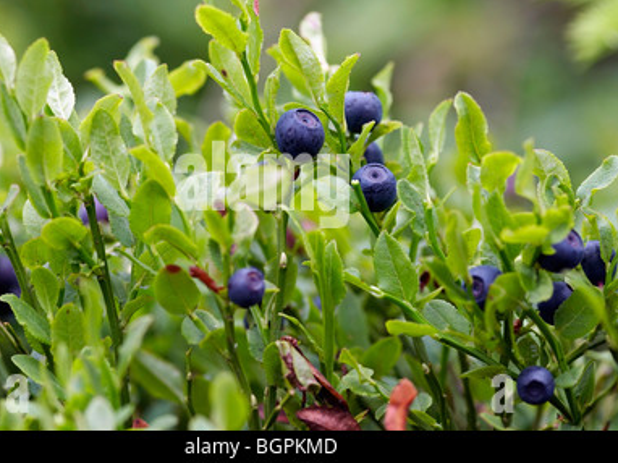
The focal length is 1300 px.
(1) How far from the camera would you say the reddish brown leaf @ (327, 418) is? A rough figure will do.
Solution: 181 millimeters or so.
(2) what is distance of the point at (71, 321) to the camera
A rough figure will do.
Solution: It's roughly 179 millimeters from the lens.
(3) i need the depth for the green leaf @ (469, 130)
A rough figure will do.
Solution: Around 198 millimeters.
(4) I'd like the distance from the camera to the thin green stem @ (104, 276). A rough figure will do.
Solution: Close to 187 millimeters.
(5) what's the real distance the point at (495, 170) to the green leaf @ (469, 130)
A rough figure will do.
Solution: Straight line: 20 millimeters.
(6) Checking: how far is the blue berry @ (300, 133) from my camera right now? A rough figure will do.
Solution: It's roughly 186 millimeters from the lens.
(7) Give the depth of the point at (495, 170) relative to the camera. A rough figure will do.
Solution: Looks like 180 millimeters.
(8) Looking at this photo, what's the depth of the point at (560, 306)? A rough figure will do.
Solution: 183 millimeters from the camera.
